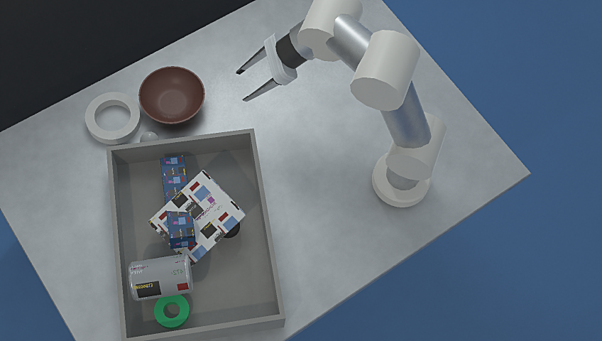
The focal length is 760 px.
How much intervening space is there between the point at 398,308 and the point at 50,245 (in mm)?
1266

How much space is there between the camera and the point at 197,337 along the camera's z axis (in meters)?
1.427

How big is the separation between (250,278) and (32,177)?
0.500 metres

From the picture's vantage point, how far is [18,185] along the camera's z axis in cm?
156.0

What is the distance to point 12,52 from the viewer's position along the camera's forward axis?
5.643ft

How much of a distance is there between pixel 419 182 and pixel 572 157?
1.337 meters

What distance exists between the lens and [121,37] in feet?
6.300

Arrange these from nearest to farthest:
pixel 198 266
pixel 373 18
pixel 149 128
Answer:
1. pixel 198 266
2. pixel 149 128
3. pixel 373 18

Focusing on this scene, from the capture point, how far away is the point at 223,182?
5.213 feet

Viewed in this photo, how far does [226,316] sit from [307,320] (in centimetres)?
15.6

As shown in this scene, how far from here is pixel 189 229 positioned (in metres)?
1.448

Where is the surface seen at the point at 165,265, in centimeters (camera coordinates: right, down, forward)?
(-25.1, 17.5, 140.3)

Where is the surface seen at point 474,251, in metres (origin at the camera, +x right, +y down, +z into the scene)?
(0.580, 0.271, 2.535)

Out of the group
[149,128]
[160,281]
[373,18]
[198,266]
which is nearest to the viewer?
[160,281]

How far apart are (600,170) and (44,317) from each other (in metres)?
1.944

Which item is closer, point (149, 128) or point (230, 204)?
point (230, 204)

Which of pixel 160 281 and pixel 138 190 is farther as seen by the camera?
pixel 138 190

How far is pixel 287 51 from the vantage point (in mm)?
1407

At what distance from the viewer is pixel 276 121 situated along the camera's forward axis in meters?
1.659

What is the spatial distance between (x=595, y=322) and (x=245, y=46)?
1.519 meters

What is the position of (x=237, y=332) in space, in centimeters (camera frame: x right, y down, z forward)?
(-12.1, 30.9, 144.7)

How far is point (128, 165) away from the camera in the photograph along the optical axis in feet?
5.220
